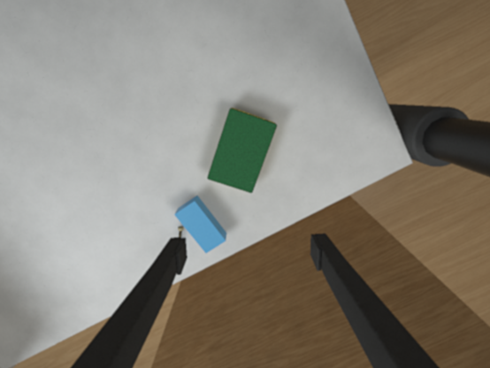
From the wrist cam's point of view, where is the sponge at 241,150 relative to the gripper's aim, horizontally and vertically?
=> Left by 0.7 centimeters, up by 0.6 centimeters.
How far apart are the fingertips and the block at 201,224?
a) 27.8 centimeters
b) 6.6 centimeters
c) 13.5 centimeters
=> a)
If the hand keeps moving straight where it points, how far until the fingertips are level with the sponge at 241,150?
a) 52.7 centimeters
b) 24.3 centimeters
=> b)
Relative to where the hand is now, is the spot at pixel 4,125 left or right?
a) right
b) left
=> b)
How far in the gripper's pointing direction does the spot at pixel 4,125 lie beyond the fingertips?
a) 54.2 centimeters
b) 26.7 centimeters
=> b)
